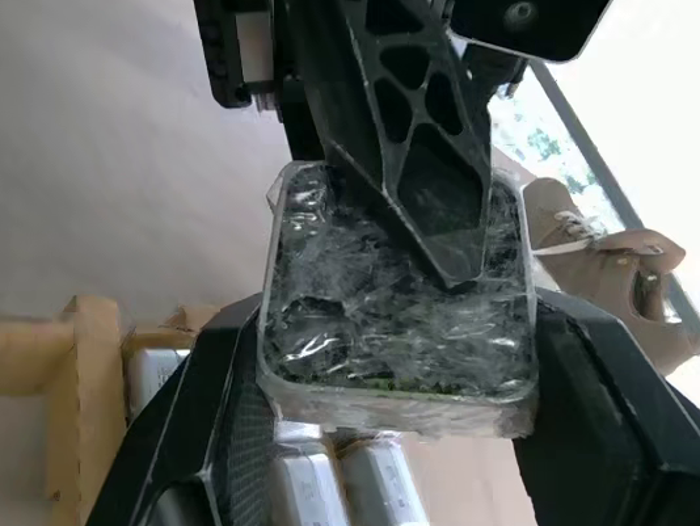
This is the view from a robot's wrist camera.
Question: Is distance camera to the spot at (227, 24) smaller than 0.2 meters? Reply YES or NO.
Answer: YES

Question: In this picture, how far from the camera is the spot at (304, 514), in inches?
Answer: 7.2 inches

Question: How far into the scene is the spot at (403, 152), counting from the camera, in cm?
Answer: 8.1 centimeters

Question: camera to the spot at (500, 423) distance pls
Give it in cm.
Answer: 7.7 centimeters

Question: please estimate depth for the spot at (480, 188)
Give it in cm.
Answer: 8.5 centimeters

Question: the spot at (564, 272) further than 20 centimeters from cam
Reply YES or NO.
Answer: YES

